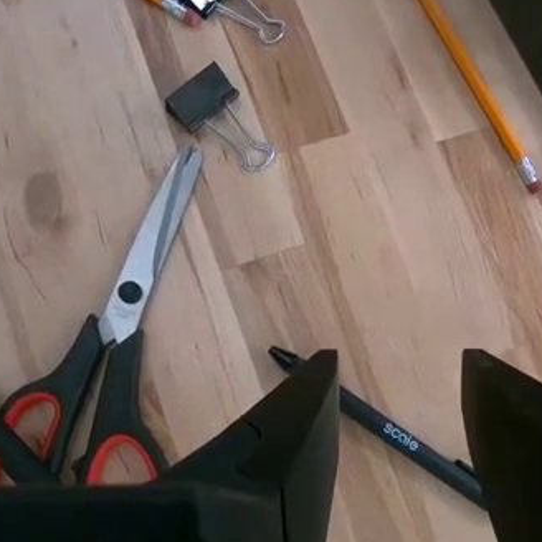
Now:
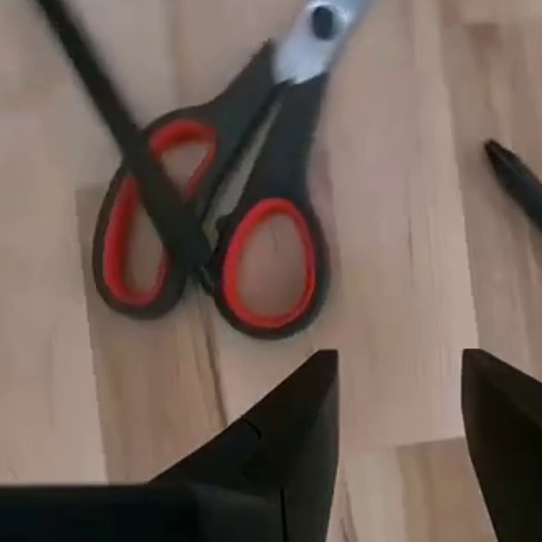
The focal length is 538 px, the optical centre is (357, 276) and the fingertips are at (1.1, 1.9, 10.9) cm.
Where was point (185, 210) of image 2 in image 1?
[44, 466]
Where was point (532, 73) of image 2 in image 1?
[295, 287]
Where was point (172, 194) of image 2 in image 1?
[30, 454]
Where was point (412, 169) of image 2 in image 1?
[221, 380]
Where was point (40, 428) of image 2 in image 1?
out of view
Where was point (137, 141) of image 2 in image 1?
out of view
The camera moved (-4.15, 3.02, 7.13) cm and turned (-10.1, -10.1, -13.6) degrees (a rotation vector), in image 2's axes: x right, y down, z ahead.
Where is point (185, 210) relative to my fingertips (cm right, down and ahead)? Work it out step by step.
Match in image 1: (44, 466)
Lens distortion: small
With the camera's turn undone = (44, 466) rotated by (10.1, 10.1, 13.6) degrees = (147, 296)
Shift in y = 296 - 210 = 86 px
Pixels from centre = 296 - 276 = 20 px
Depth = (focal length * move down - pixels from centre * move ahead) / shift = (538 * 3.02 - 20 * 7.13) / 86 = (1624.76 - 142.6) / 86 = 1482.16 / 86 = 17.2 cm
Right of the camera = (x - centre x) * depth / focal length = (185 - 357) * 17.2 / 538 = -5.5 cm
Down from the camera = (y - centre y) * depth / focal length = (210 - 276) * 17.2 / 538 = -2.1 cm
Offset = (right, down, depth) - fingertips = (-5.5, -2.1, 17.2) - (1.1, 1.9, 10.9) = (-6.6, -4.0, 6.3) cm
Would closing now pinch that exact spot? no
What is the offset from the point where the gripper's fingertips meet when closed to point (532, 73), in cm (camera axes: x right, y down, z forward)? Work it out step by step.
Match in image 1: (295, 287)
Lens distortion: small
With the camera's turn undone = (295, 287) rotated by (10.1, 10.1, 13.6) degrees = (400, 188)
Shift in x = 400 - 532 = -132 px
Pixels from centre = 400 - 357 = 43 px
Depth = (focal length * move right - pixels from centre * move ahead) / shift = (538 * (-4.15) - 43 * 7.13) / (-132) = (-2232.7 - 306.59) / (-132) = -2539.29 / (-132) = 19.2 cm
Right of the camera = (x - centre x) * depth / focal length = (532 - 357) * 19.2 / 538 = 6.2 cm
Down from the camera = (y - centre y) * depth / focal length = (73 - 276) * 19.2 / 538 = -7.2 cm
Offset = (right, down, depth) - fingertips = (6.2, -7.2, 19.2) - (1.1, 1.9, 10.9) = (5.1, -9.1, 8.3) cm
Would closing now pinch that exact spot? no
